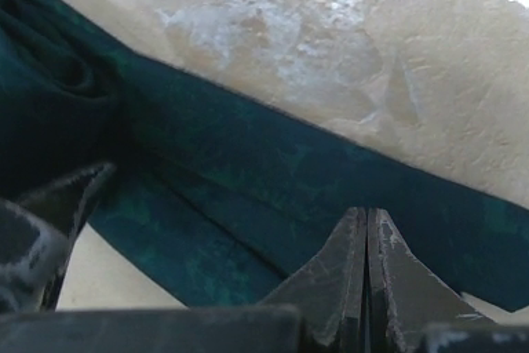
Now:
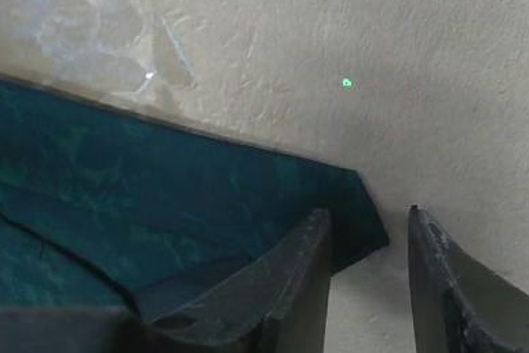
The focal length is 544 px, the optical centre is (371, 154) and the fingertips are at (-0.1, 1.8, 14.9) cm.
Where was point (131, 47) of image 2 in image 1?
[366, 83]
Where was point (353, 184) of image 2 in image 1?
out of view
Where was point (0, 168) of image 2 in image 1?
[220, 171]
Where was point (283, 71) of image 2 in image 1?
[507, 126]
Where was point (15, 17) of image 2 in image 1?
[261, 39]
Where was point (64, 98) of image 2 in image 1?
[287, 117]
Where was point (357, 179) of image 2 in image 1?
out of view
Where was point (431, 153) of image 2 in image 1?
out of view
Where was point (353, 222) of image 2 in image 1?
out of view
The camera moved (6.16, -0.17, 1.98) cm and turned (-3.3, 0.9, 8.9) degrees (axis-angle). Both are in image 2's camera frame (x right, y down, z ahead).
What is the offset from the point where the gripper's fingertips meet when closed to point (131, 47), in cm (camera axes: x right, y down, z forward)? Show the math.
Match in image 1: (366, 83)
Lens distortion: small
Corrected for the turn = (366, 83) rotated by (3.3, -0.9, -8.9) degrees = (344, 53)
Disparity in x = 344 - 131 = 213 px
Pixels from centre = 344 - 371 = -27 px
Depth = (focal length × move right - pixels from centre × move ahead) / disparity = (544 × 6.16 - (-27) × 1.98) / 213 = (3351.04 - (-53.46)) / 213 = 3404.5 / 213 = 16.0 cm
Right of the camera = (x - centre x) × depth / focal length = (131 - 371) × 16.0 / 544 = -7.1 cm
Down from the camera = (y - centre y) × depth / focal length = (47 - 154) × 16.0 / 544 = -3.1 cm
From the fingertips = (right, down, depth) - fingertips = (-7.1, -3.1, 16.0) - (-0.1, 1.8, 14.9) = (-7.0, -4.9, 1.1) cm
Would closing now pinch that exact spot? no
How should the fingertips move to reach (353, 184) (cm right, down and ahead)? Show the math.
Match in image 1: out of view, so can't triangulate
Depth by eye ≈ 15.3 cm
Right of the camera = (x - centre x) × depth / focal length = (353 - 371) × 15.3 / 544 = -0.5 cm
Down from the camera = (y - centre y) × depth / focal length = (184 - 154) × 15.3 / 544 = 0.8 cm
From the fingertips = (right, down, depth) - fingertips = (-0.5, 0.8, 15.3) - (-0.1, 1.8, 14.9) = (-0.4, -1.0, 0.4) cm
Would closing now pinch that exact spot? maybe
